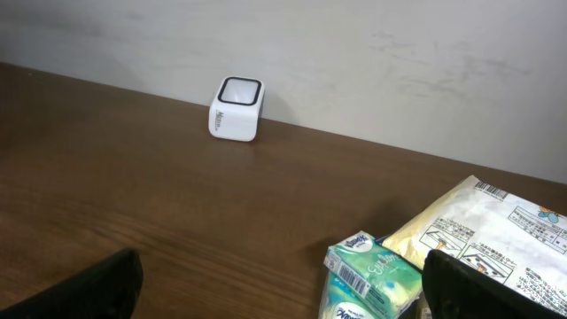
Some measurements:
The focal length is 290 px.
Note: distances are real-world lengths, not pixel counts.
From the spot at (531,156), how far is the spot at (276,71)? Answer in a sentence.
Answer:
Between the spot at (531,156) and the spot at (276,71), the distance is 0.528 m.
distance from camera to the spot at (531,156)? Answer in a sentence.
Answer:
From where the picture was taken, the spot at (531,156) is about 0.551 m away.
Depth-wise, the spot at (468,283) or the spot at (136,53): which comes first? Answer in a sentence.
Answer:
Between the spot at (136,53) and the spot at (468,283), the nearer to the camera turns out to be the spot at (468,283).
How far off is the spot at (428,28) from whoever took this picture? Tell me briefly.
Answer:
The depth of the spot at (428,28) is 0.502 m.
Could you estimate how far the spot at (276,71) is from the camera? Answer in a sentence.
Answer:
From where the picture was taken, the spot at (276,71) is about 0.607 m away.
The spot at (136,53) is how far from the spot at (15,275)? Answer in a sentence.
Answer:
The Euclidean distance from the spot at (15,275) to the spot at (136,53) measures 0.559 m.
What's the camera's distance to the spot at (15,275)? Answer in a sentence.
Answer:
In camera coordinates, the spot at (15,275) has a depth of 0.263 m.
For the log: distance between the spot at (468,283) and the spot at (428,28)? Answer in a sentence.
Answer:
Measured point to point, the spot at (468,283) and the spot at (428,28) are 0.545 m apart.
